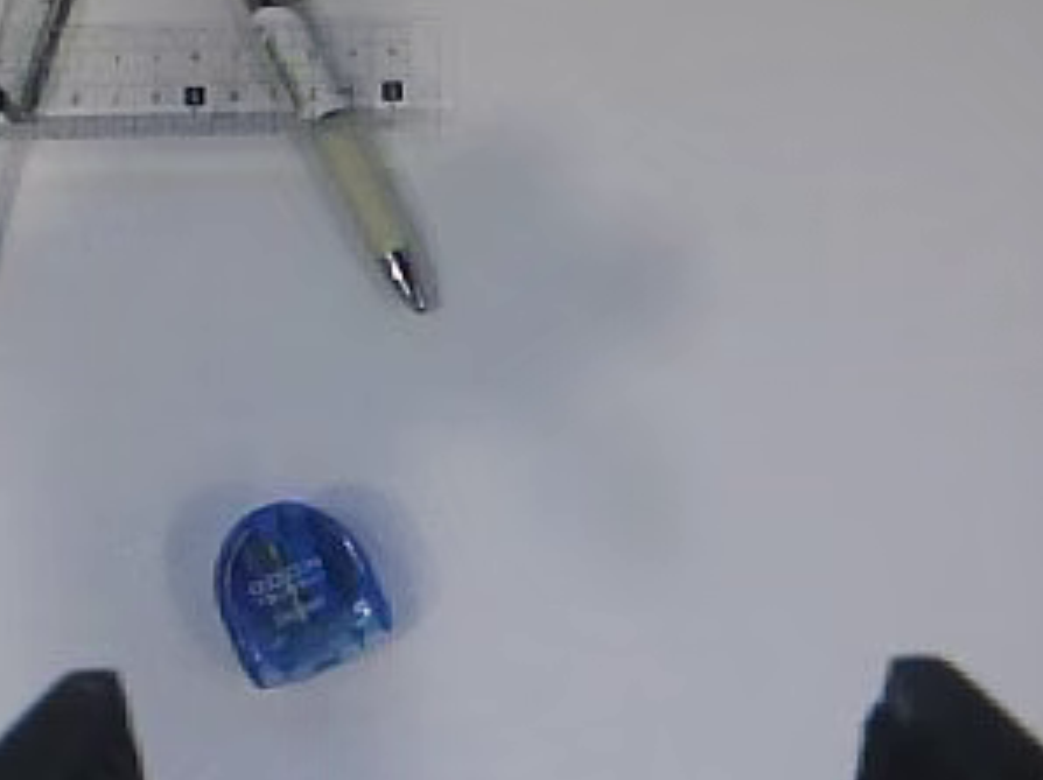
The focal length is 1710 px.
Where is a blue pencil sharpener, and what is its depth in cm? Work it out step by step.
Pixel: (299, 592)
Endpoints: (265, 510), (327, 666)
Apparent span = sqrt((327 - 265)^2 + (666 - 510)^2) = 168 px
True span ≈ 3.9 cm
Depth = focal length * true span / apparent span = 1710 * 3.9 / 168 = 39.7 cm
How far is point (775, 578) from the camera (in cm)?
41.3
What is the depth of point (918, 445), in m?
0.418
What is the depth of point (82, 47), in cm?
44.2
